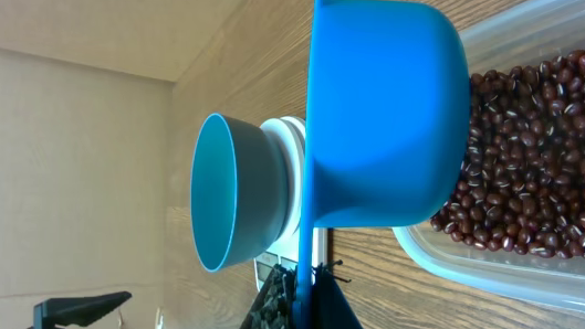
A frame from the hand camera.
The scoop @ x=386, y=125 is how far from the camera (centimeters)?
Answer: 8.1
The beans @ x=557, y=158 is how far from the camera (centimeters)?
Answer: 16.2
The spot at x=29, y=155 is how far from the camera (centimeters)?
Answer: 90.7
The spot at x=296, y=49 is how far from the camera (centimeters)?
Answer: 44.9
